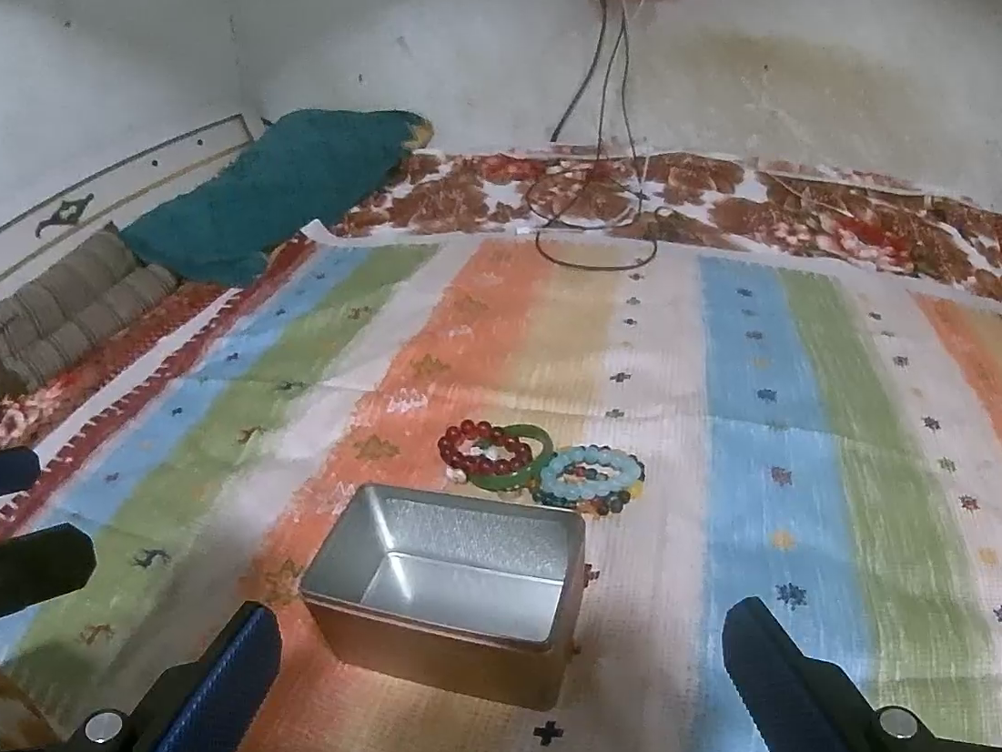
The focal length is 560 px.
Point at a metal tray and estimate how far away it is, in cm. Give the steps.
Position in the image: (444, 591)
Endpoints: (422, 683), (459, 496)
Span in the image = √((459 - 422)² + (683 - 496)²) = 191 px
Real span ≈ 11.1 cm
Distance = focal length × real span / span in the image = 560 × 11.1 / 191 = 32.5 cm
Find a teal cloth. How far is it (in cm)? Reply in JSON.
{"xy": [318, 159], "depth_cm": 92.4}
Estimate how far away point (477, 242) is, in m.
0.80
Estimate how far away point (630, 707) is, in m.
0.28
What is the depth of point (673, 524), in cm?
37.8
